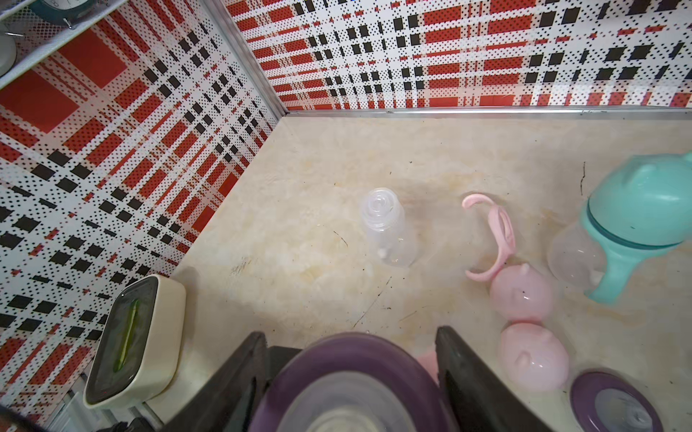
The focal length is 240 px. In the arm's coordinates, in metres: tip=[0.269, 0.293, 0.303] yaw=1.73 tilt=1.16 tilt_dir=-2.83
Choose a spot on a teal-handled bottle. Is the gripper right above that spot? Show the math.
Teal-handled bottle: at (633, 224)
Going straight down, the gripper lands at: (425, 397)
Offset right in the image ≈ 0.211 m
Offset up in the image ≈ 0.106 m
Image right, in the arm's axes = (cos(yaw), sin(yaw)) = (cos(1.73), sin(1.73)) = (-0.159, 0.987)
Image up, in the arm's axes = (-sin(yaw), cos(yaw)) = (-0.987, -0.159)
Move = offset right * image right + offset up * image up = 0.211 * (-0.159, 0.987) + 0.106 * (-0.987, -0.159) = (-0.138, 0.191) m
New position = tip + move = (0.269, 0.293) + (-0.138, 0.191) = (0.131, 0.484) m
Length of the move = sqrt((-0.138)^2 + 0.191^2) = 0.236 m
Lined up (within 0.02 m)? 0.236 >= 0.02, so no
